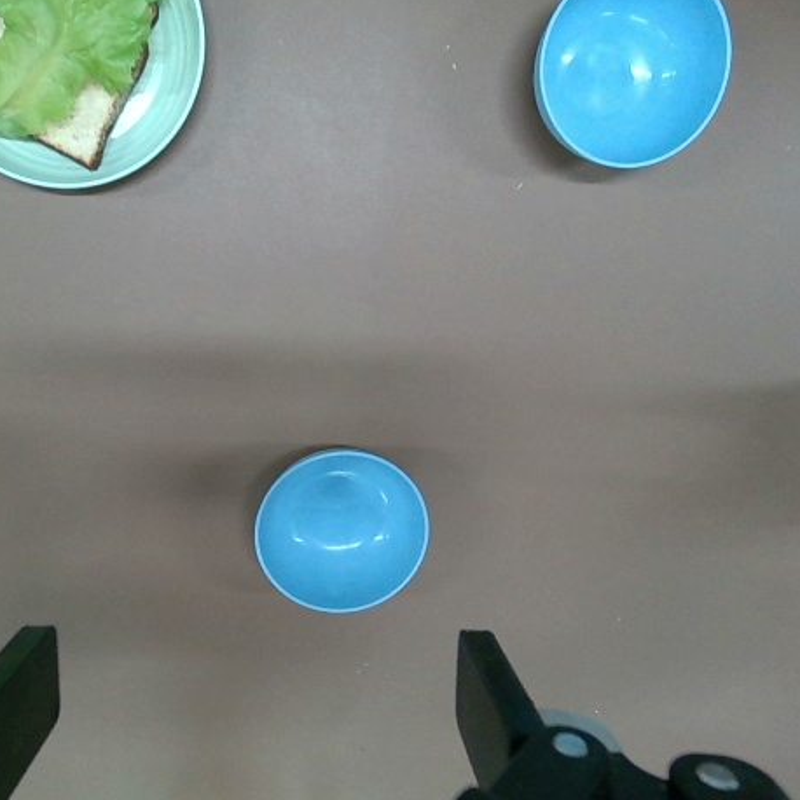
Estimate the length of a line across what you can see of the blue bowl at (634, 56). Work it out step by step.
Real size ≈ 12.9 cm
Edge pixels: (537, 64), (731, 64)
Size in the image = 731 − 537 = 194 px
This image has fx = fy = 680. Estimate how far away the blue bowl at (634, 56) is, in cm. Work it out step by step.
Distance from the camera = focal length × real size ÷ size in the image = 680 × 12.9 ÷ 194 = 45.2 cm
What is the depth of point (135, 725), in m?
0.611
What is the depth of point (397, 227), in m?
0.513
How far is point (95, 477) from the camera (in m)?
0.548
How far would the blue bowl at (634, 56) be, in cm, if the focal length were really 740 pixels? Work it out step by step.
Distance from the camera = focal length × real size ÷ size in the image = 740 × 12.9 ÷ 194 = 49.2 cm
